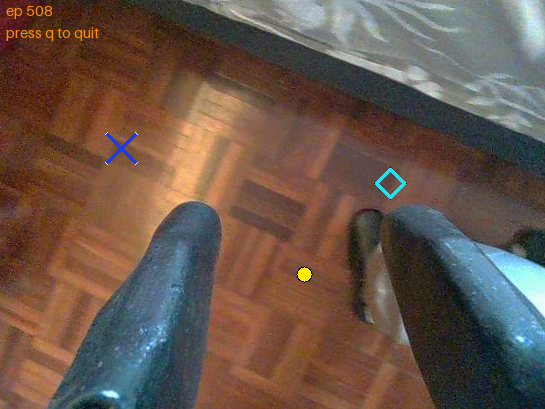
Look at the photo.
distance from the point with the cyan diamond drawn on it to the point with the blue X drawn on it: 49.4cm.
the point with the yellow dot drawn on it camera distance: 66.7cm.
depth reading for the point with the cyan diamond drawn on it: 65.0cm.
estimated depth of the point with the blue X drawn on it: 66.3cm.
